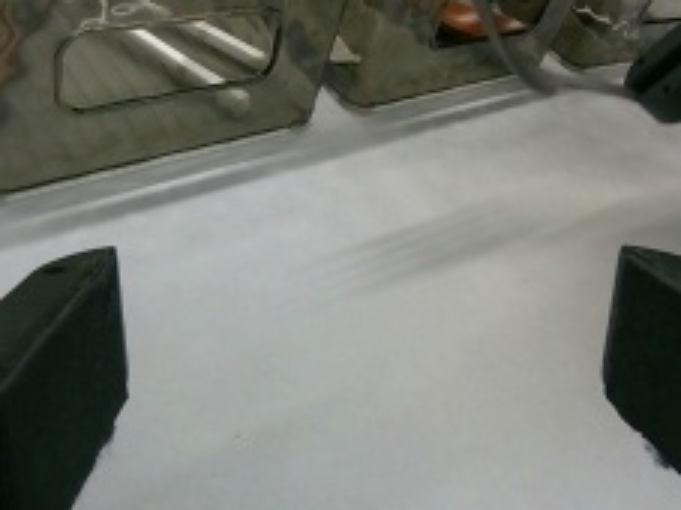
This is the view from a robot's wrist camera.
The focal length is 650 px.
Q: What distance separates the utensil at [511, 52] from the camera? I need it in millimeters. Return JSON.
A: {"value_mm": 357}
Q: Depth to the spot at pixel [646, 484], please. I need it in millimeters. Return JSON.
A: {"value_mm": 216}
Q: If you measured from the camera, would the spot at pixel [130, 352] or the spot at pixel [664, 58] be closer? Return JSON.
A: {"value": "spot at pixel [130, 352]"}
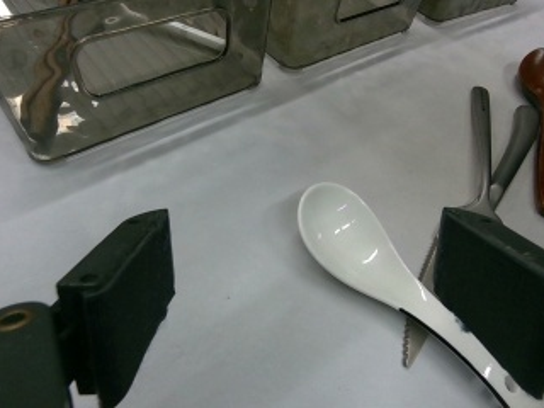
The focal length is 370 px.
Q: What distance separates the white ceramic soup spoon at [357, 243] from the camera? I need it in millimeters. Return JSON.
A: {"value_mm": 184}
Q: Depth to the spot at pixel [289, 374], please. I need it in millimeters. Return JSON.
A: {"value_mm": 148}
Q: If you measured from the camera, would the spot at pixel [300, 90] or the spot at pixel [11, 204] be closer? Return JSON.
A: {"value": "spot at pixel [11, 204]"}
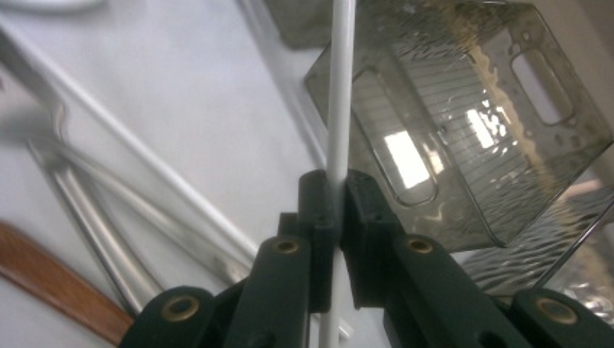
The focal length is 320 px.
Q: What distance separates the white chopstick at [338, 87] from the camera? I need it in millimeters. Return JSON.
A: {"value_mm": 91}
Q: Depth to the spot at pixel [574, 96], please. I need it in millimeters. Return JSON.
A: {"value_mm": 313}
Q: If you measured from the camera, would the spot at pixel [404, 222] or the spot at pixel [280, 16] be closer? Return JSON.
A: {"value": "spot at pixel [404, 222]"}
